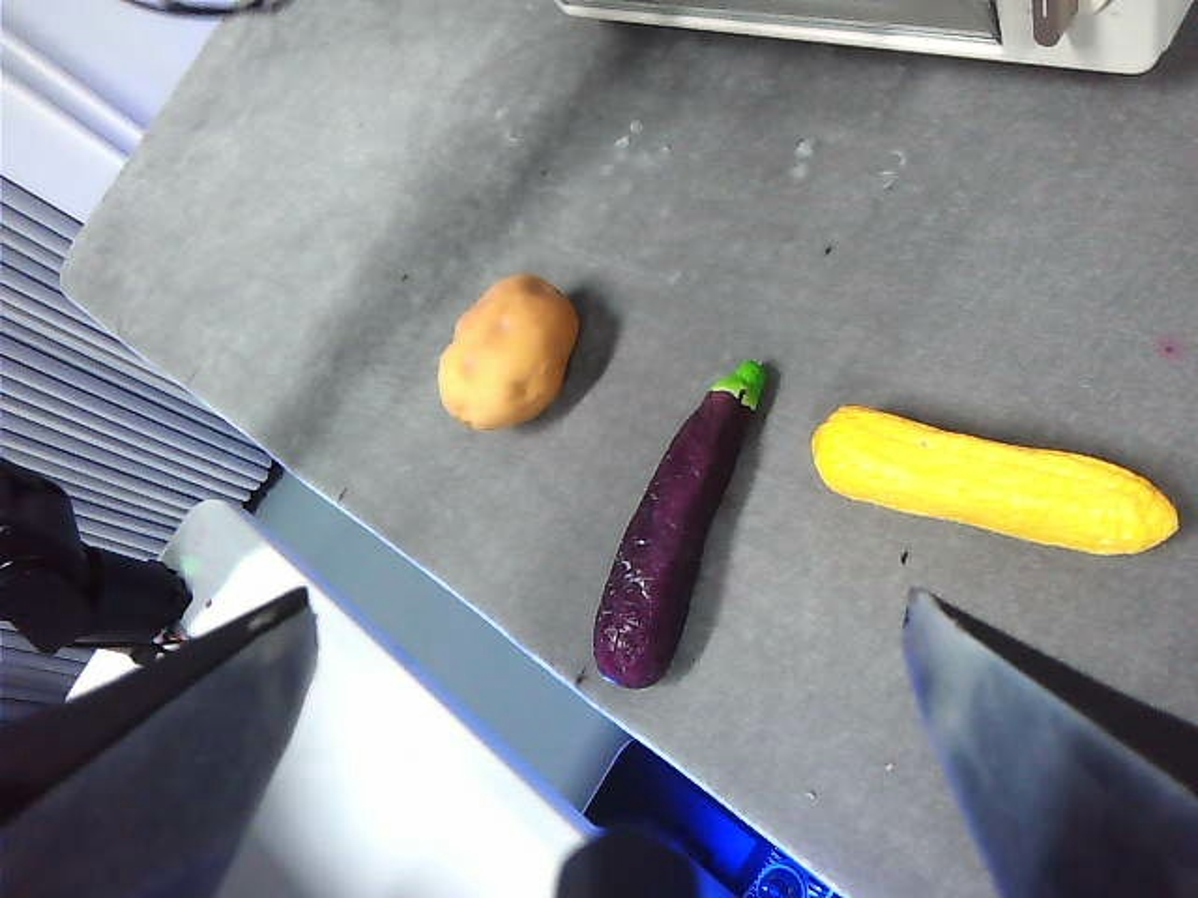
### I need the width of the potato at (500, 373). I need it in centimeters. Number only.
7

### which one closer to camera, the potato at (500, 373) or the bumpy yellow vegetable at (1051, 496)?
bumpy yellow vegetable

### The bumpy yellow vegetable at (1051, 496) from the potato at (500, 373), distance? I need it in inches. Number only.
11

